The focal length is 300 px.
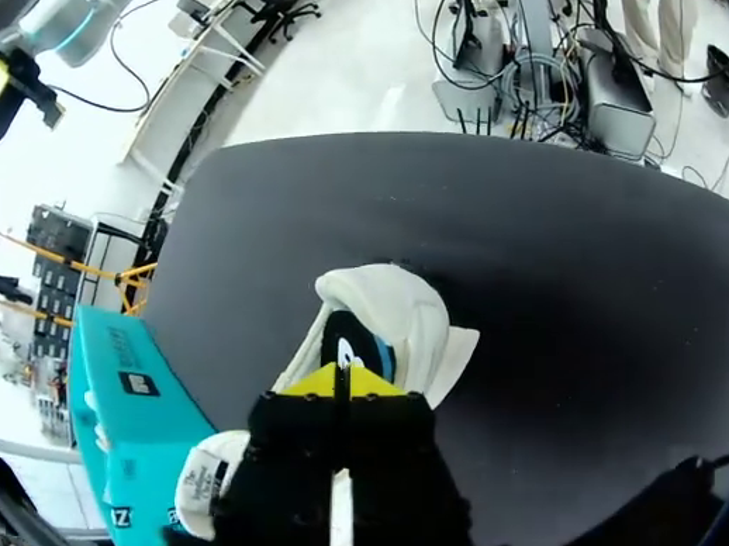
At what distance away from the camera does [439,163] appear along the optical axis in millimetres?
258

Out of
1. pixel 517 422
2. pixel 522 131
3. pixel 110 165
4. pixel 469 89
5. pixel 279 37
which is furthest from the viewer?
pixel 279 37

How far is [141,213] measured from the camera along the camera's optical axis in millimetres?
2283

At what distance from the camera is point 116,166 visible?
6.252 ft

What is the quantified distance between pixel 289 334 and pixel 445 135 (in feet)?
0.833

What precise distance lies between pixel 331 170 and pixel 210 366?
298mm

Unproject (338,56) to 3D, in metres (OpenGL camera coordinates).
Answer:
(-0.154, 1.559, -1.729)

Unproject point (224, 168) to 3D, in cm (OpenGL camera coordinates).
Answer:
(-25.1, 18.9, -46.9)

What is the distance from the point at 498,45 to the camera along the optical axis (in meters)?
0.778

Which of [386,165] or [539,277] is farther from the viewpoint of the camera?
[386,165]

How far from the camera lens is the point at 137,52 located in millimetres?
1593

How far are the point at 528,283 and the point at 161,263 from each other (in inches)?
24.79

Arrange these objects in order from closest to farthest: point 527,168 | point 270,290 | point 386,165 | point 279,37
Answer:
1. point 527,168
2. point 386,165
3. point 270,290
4. point 279,37

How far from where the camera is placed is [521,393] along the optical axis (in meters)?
0.179

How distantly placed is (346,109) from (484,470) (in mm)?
1722

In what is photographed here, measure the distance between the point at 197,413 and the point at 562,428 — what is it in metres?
0.417

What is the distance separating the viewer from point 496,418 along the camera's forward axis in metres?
0.183

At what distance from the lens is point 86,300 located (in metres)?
1.866

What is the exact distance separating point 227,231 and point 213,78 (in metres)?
3.223

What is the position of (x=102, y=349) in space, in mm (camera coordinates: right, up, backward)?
(-407, -129, -317)

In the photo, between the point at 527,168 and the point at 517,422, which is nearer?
the point at 517,422

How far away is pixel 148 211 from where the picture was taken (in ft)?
7.702
